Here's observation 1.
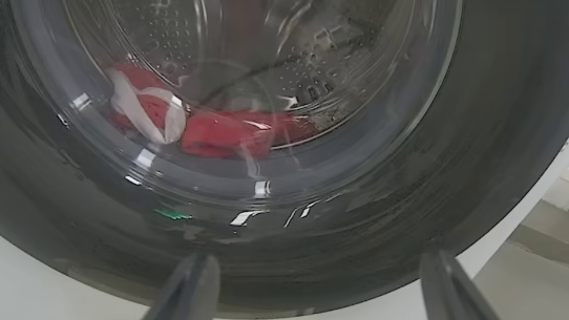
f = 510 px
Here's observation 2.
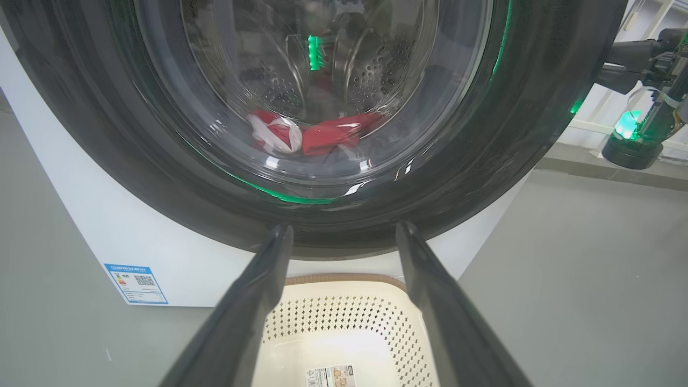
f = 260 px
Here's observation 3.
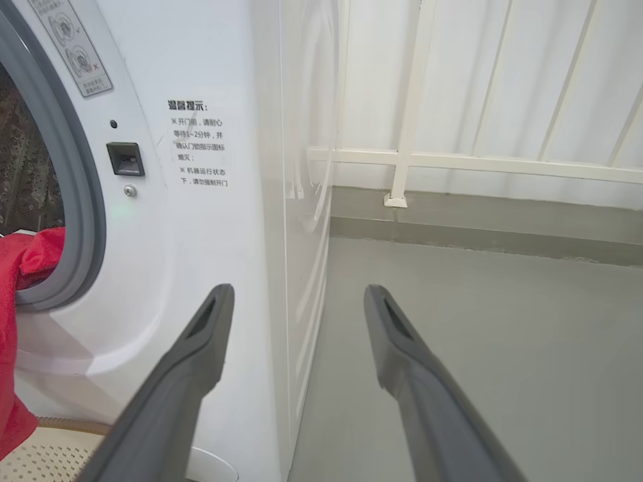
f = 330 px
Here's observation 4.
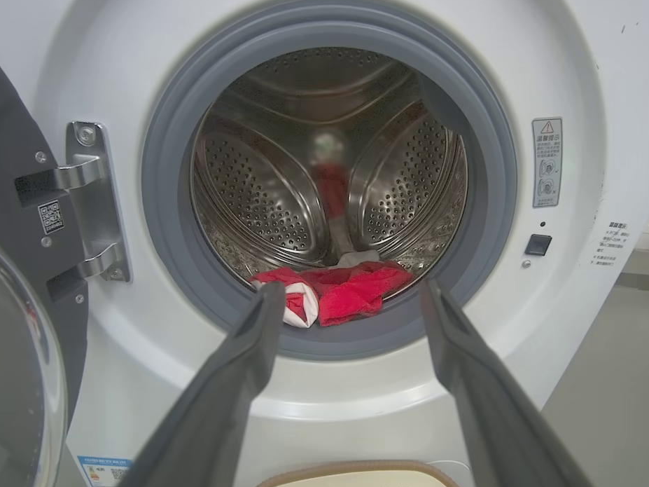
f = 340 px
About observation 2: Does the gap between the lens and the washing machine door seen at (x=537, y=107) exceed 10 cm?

yes

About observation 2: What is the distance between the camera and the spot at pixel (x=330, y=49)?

about 31.2 cm

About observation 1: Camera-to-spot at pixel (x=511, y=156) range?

about 37.6 cm

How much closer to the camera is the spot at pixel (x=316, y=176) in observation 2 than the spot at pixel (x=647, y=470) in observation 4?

24.5 cm

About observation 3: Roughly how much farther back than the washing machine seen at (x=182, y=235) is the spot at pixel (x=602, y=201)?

about 102.5 cm

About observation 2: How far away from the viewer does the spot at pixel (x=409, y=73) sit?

about 31.2 cm

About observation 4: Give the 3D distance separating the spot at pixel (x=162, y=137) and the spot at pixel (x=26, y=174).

about 9.3 cm

